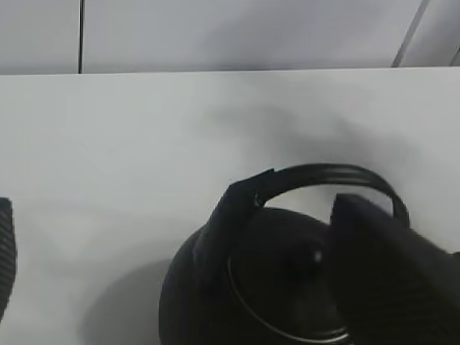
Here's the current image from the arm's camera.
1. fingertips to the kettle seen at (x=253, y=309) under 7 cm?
No
